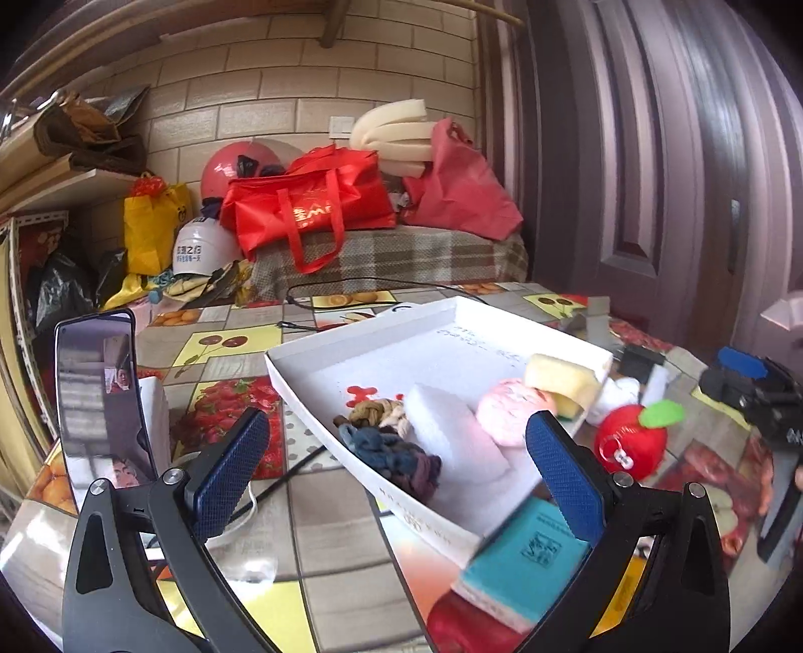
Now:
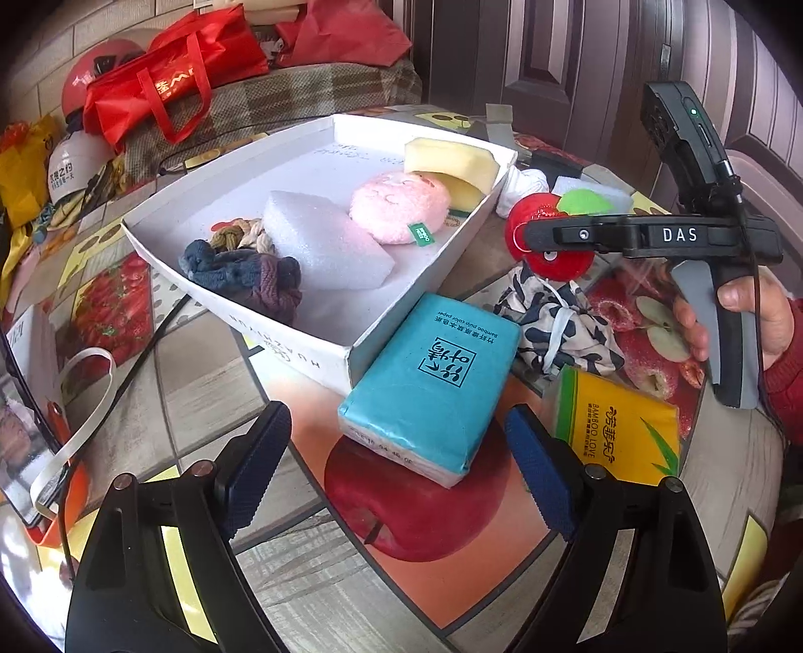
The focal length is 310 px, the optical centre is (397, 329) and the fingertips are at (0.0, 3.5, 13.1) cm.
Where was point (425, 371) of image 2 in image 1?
[525, 555]
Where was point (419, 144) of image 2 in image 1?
[540, 364]
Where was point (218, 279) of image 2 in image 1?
[378, 460]
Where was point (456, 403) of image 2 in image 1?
[543, 579]
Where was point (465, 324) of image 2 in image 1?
[556, 523]
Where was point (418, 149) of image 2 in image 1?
[538, 369]
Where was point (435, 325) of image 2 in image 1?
[535, 522]
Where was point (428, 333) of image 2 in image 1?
[530, 527]
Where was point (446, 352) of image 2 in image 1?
[541, 543]
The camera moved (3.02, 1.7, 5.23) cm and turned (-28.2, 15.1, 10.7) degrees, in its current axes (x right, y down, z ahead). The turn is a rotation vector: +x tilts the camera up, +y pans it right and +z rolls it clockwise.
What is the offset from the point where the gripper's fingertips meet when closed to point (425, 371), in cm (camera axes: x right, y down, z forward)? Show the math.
In image 1: (525, 555)
Lens distortion: too large to triangulate
Depth ≈ 11.4 cm
Right of the camera = (x − centre x) × depth ÷ focal length = (425 − 397) × 11.4 ÷ 310 = 1.0 cm
Down from the camera = (y − centre y) × depth ÷ focal length = (371 − 329) × 11.4 ÷ 310 = 1.5 cm
From the fingertips = (right, down, depth) − fingertips = (1.0, 1.5, 11.4) − (0.0, 3.5, 13.1) = (1.0, -2.0, -1.7) cm
If I closed now, would that point be between the fingertips? no
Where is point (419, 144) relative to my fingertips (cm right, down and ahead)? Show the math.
In image 1: (540, 364)
Lens distortion: too large to triangulate
Depth ≈ 18.7 cm
Right of the camera ≈ 1.5 cm
Down from the camera ≈ -12.8 cm
From the fingertips = (right, down, depth) − fingertips = (1.5, -12.8, 18.7) − (0.0, 3.5, 13.1) = (1.5, -16.3, 5.6) cm
If I closed now, would that point be between the fingertips? no
